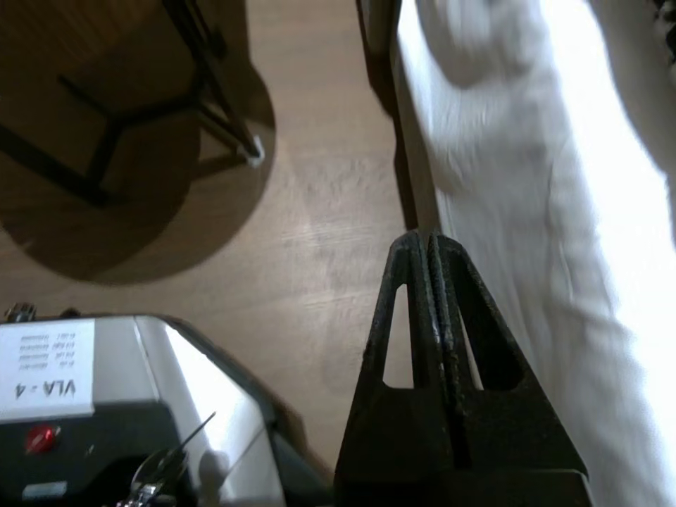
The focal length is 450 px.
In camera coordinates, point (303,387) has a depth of 74.9 centimeters.
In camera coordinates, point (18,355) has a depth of 52.5 centimeters.
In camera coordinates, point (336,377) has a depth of 75.0 centimeters.
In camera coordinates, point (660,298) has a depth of 20.7 centimeters.
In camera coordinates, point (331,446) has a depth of 73.3 centimeters.
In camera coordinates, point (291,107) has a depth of 85.4 centimeters.
